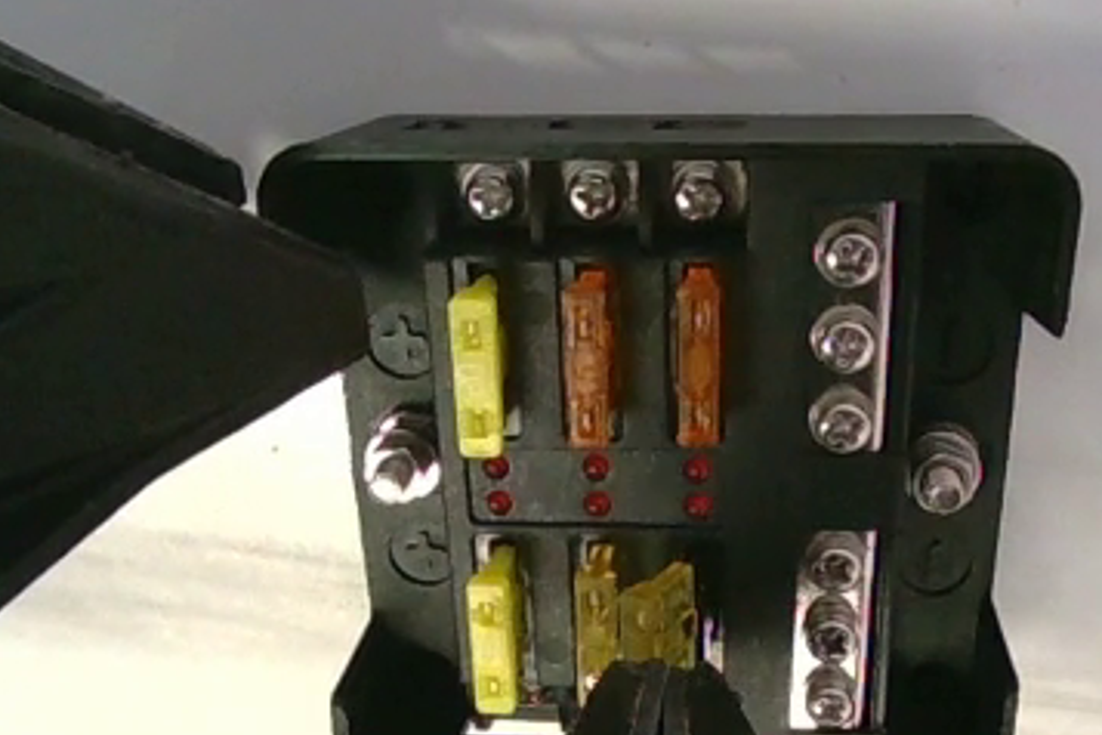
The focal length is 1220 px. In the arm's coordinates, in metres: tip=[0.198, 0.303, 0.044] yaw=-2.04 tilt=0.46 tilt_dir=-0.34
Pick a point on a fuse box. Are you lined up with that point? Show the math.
Fuse box: pixel (680, 393)
Where the gripper would land: (660, 574)
Offset right in the picture ~ 0.005 m
Offset up in the picture ~ 0.036 m
Picture right, in the arm's axes = (cos(yaw), sin(yaw)) = (cos(-2.04), sin(-2.04)) = (-0.452, -0.892)
Picture up, in the arm's axes = (-sin(yaw), cos(yaw)) = (0.892, -0.452)
Move = offset right * picture right + offset up * picture up = 0.005 * (-0.452, -0.892) + 0.036 * (0.892, -0.452) = (0.030, -0.021) m
Target = tip + move = (0.198, 0.303) + (0.030, -0.021) = (0.228, 0.282) m
Distance to move = sqrt(0.030**2 + (-0.021)**2) = 0.037 m
Lined up (within 0.02 m)? 0.037 >= 0.02, so no
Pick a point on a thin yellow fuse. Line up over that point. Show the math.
Thin yellow fuse: pixel (473, 310)
Where the gripper would land: (660, 574)
Offset right in the picture ~ -0.018 m
Offset up in the picture ~ 0.046 m
Picture right, in the arm's axes = (cos(yaw), sin(yaw)) = (cos(-2.04), sin(-2.04)) = (-0.452, -0.892)
Picture up, in the arm's axes = (-sin(yaw), cos(yaw)) = (0.892, -0.452)
Move = offset right * picture right + offset up * picture up = -0.018 * (-0.452, -0.892) + 0.046 * (0.892, -0.452) = (0.049, -0.005) m
Target = tip + move = (0.198, 0.303) + (0.049, -0.005) = (0.247, 0.298) m
Distance to move = sqrt(0.049**2 + (-0.005)**2) = 0.049 m
Lined up already (within 0.02 m)? 0.049 >= 0.02, so no
